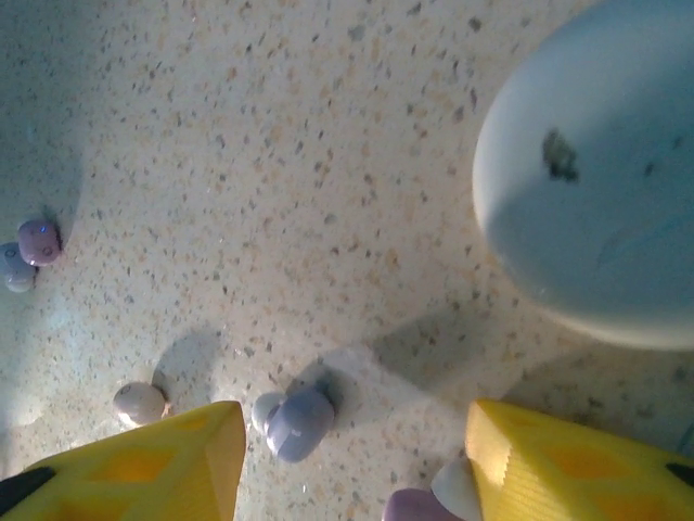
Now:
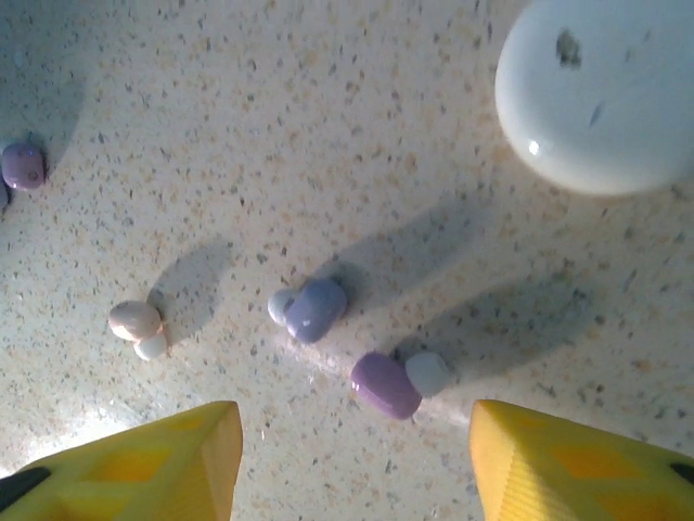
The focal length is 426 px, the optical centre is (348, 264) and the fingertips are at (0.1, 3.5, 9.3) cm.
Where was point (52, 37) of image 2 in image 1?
[52, 113]
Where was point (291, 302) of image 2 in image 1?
[275, 409]
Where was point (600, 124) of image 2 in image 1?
[614, 265]
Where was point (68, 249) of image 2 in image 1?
[85, 320]
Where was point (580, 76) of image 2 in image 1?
[580, 194]
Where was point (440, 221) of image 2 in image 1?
[431, 334]
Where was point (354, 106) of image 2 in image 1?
[324, 191]
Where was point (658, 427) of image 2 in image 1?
out of view
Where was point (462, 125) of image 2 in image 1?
[448, 217]
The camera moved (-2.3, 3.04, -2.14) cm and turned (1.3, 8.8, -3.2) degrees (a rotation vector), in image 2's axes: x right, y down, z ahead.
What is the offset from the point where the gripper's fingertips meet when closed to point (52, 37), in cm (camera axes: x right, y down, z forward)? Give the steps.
In image 1: (52, 113)
Lens distortion: small
Corrected for the turn = (52, 113) rotated by (-1.3, -8.8, 3.2) degrees = (-44, 85)
Disparity in x = -44 - 52 = -96 px
Pixels from centre = -44 - 348 = -392 px
Depth = (focal length * move right - pixels from centre * move ahead) / disparity = (426 * (-2.3) - (-392) * (-2.14)) / (-96) = (-979.8 - 838.88) / (-96) = -1818.68 / (-96) = 18.9 cm
Right of the camera: about -13.3 cm
Down from the camera: about -10.2 cm
Offset = (right, down, depth) - fingertips = (-13.3, -10.2, 18.9) - (0.1, 3.5, 9.3) = (-13.4, -13.7, 9.6) cm
Would the fingertips close on that exact spot? no
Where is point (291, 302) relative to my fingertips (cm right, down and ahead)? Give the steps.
In image 1: (275, 409)
Lens distortion: small
Corrected for the turn = (275, 409) rotated by (-1.3, -8.8, 3.2) degrees = (196, 420)
Disparity in y = 420 - 302 = 118 px
Pixels from centre = 420 - 264 = 156 px
Depth = (focal length * move down - pixels from centre * move ahead) / disparity = (426 * 3.04 - 156 * (-2.14)) / 118 = (1295.04 - (-333.84)) / 118 = 1628.88 / 118 = 13.8 cm
Right of the camera = (x - centre x) * depth / focal length = (291 - 348) * 13.8 / 426 = -1.8 cm
Down from the camera = (y - centre y) * depth / focal length = (302 - 264) * 13.8 / 426 = 1.2 cm
Offset = (right, down, depth) - fingertips = (-1.8, 1.2, 13.8) - (0.1, 3.5, 9.3) = (-1.9, -2.3, 4.5) cm
Would the fingertips close on that exact spot? no
